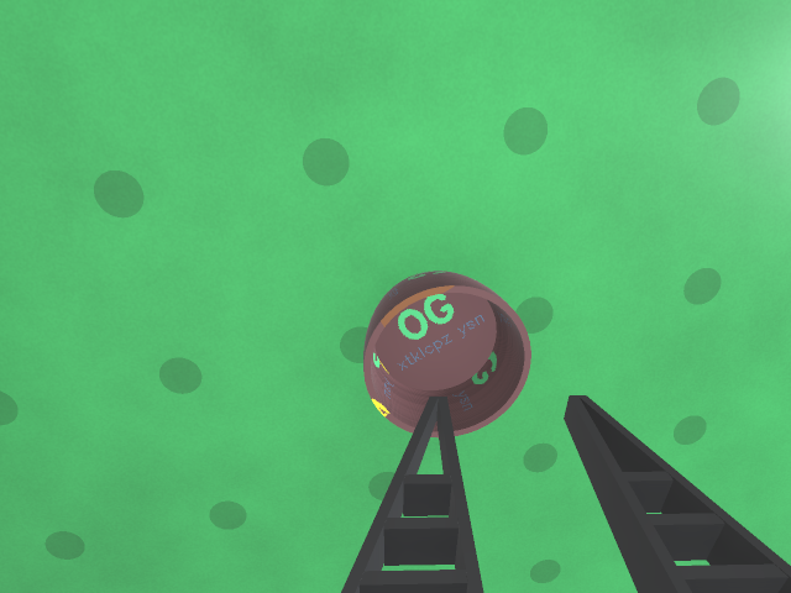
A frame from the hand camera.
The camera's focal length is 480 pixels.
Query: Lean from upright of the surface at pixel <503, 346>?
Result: ~9 degrees
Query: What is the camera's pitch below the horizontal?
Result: ~69 degrees
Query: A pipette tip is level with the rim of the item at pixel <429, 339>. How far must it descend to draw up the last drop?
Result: ~2 cm
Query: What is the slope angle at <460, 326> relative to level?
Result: ~0 degrees
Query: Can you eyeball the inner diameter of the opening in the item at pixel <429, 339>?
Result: ~4 cm
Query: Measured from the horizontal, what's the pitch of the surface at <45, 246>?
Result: ~0 degrees
